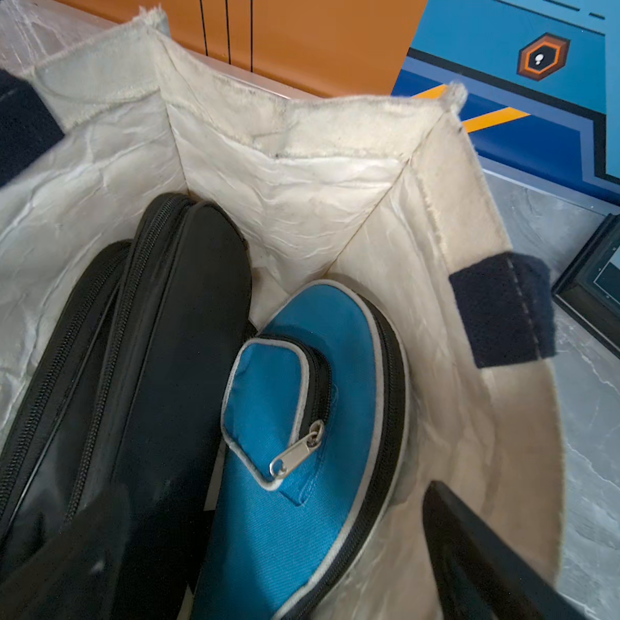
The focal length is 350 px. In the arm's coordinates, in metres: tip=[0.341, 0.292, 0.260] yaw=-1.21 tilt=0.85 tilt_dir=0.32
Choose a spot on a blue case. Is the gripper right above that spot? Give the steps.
Blue case: at (315, 394)
Spot straight below the gripper: (269, 476)
Error right in the picture ≈ 0.025 m
Error up in the picture ≈ 0.042 m
Picture right, in the arm's axes = (cos(yaw), sin(yaw)) = (cos(-1.21), sin(-1.21)) = (0.353, -0.936)
Picture up, in the arm's axes = (-sin(yaw), cos(yaw)) = (0.936, 0.353)
Move = error right × picture right + error up × picture up = 0.025 × (0.353, -0.936) + 0.042 × (0.936, 0.353) = (0.048, -0.009) m
Goal = tip + move = (0.341, 0.292) + (0.048, -0.009) = (0.389, 0.283) m
Length of the move = √(0.048² + (-0.009)²) = 0.049 m
Lined up (within 0.02 m)? 0.049 ≥ 0.02, so no
